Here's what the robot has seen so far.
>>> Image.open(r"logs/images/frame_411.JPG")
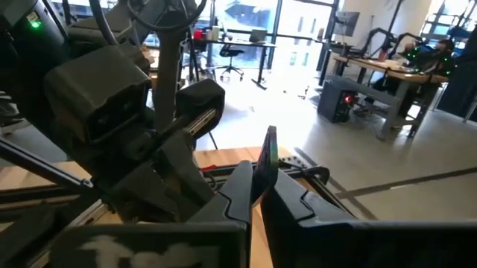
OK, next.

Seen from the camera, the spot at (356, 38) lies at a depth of 376.9 centimeters.
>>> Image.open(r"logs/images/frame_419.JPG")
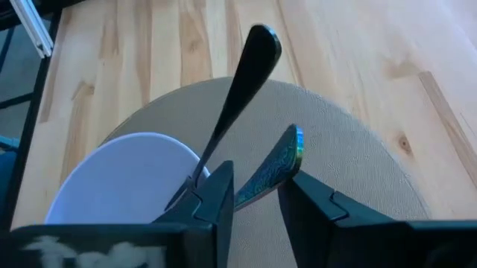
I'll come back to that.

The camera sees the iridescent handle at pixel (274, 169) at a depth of 8.7 centimeters.
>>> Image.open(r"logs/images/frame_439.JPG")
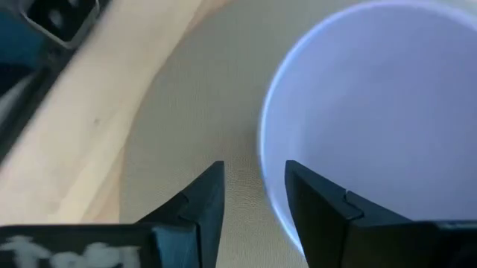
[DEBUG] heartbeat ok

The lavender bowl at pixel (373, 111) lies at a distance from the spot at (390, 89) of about 1.9 centimeters.
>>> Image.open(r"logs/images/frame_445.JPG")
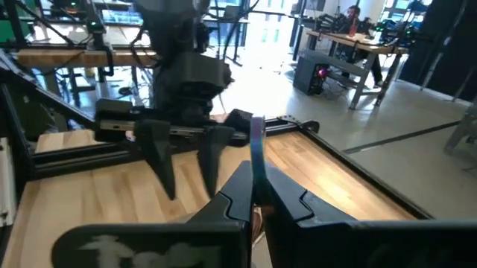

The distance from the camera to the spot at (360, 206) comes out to 53.3 centimeters.
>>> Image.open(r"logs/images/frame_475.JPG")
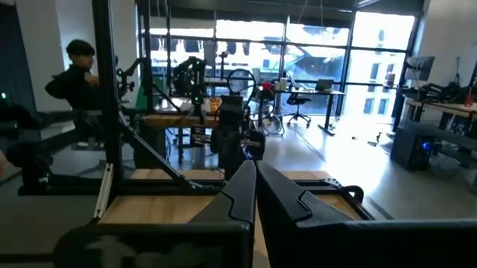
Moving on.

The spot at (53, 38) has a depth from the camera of 285.0 centimeters.
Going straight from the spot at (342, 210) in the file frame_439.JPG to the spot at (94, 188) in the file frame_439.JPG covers 17.5 centimeters.
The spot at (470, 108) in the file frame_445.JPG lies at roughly 238.3 centimeters from the camera.
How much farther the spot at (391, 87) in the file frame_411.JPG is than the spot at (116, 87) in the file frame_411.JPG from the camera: 281.8 centimeters.
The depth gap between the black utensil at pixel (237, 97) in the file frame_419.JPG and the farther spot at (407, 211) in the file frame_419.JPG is 7.9 centimeters.
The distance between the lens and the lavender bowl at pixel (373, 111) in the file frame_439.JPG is 17.4 centimeters.
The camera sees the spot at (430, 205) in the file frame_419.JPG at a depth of 19.4 centimeters.
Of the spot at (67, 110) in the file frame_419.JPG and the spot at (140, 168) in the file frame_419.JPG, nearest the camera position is the spot at (140, 168) in the file frame_419.JPG.
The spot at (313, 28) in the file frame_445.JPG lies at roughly 388.5 centimeters from the camera.
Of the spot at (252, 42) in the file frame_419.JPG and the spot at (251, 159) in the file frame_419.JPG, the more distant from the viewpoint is the spot at (251, 159) in the file frame_419.JPG.
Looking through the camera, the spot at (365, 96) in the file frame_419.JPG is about 24.0 centimeters away.
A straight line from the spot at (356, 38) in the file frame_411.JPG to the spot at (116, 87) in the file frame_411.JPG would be 435.8 centimeters long.
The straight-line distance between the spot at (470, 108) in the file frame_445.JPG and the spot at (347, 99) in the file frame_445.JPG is 144.8 centimeters.
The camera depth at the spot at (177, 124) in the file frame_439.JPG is 18.4 centimeters.
